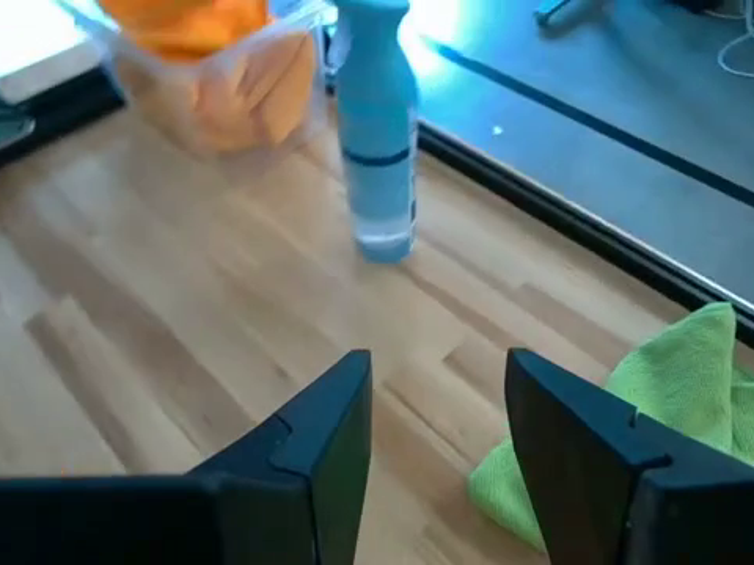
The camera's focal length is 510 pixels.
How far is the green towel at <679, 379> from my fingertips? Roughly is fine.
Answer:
roughly 0.33 m
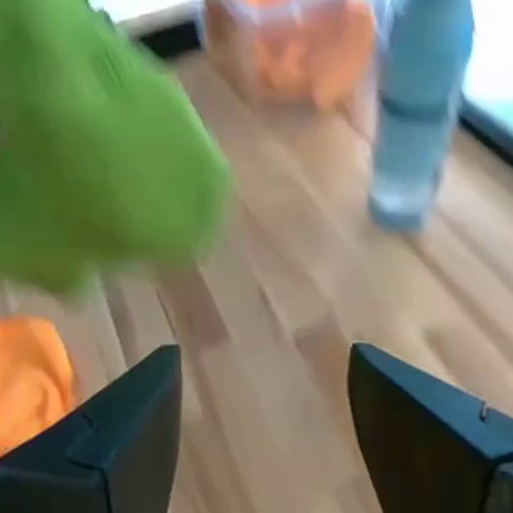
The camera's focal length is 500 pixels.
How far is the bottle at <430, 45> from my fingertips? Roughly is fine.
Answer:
roughly 0.30 m
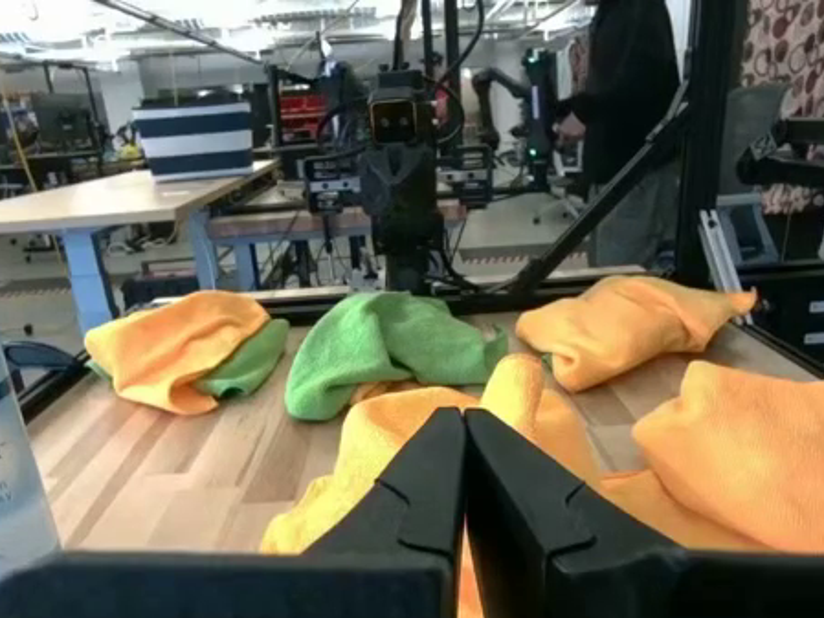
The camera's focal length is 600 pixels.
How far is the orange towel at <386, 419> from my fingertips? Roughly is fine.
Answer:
roughly 0.17 m
